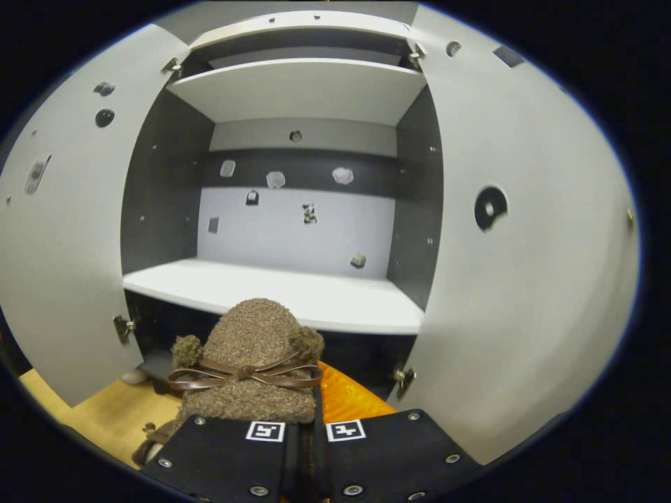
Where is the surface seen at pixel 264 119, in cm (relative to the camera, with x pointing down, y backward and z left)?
(-42.4, -50.5, 18.2)

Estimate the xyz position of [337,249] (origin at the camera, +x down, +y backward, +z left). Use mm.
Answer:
(-5, -553, -5)

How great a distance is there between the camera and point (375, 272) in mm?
561

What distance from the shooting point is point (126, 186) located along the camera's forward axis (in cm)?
25.3

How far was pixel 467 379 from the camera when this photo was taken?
14.4 cm

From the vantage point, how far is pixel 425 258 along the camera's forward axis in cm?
33.5

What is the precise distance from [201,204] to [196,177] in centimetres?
8.8

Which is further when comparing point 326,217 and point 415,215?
point 326,217

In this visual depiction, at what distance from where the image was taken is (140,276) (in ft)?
0.953

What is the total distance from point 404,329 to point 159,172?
21.95 inches

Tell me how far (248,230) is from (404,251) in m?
0.381

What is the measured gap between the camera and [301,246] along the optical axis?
0.550 m

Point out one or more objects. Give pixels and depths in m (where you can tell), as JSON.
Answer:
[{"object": "thin brown leather bow", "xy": [245, 374]}, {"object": "white panel", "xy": [295, 230], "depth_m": 0.545}, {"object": "flat white board", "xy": [302, 293], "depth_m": 0.352}]

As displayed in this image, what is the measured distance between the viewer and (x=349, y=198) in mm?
540

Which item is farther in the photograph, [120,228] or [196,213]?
[196,213]

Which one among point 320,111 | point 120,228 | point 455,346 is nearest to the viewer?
point 455,346

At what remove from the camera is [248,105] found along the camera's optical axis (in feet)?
1.394

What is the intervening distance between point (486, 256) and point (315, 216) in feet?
1.415
